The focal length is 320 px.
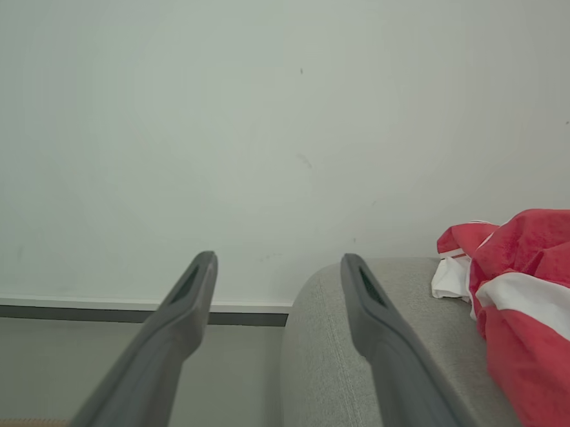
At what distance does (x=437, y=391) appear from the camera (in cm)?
5.8

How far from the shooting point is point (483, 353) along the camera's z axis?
0.905ft

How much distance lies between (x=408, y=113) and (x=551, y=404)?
0.550 metres

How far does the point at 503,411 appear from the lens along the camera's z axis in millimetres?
224

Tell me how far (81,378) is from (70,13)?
691 mm

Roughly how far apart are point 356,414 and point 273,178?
483 millimetres

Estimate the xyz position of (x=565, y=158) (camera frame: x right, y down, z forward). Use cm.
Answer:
(59.9, -11.9, 66.6)

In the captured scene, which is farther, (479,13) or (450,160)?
(450,160)

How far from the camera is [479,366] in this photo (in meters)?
0.263

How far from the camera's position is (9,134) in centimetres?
60.2

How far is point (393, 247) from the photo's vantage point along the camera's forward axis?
2.407 feet

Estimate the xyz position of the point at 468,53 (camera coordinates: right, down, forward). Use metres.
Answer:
(0.333, -0.291, 0.588)

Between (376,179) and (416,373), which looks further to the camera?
(376,179)

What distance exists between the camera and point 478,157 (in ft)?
2.164

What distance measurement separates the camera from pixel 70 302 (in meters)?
0.741

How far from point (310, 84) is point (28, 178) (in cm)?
59.9

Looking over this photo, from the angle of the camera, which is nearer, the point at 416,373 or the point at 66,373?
the point at 416,373

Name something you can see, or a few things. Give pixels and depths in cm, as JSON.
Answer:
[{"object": "seat", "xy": [322, 358], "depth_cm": 32.7}, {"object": "red clothing", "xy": [554, 307], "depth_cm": 20.7}]
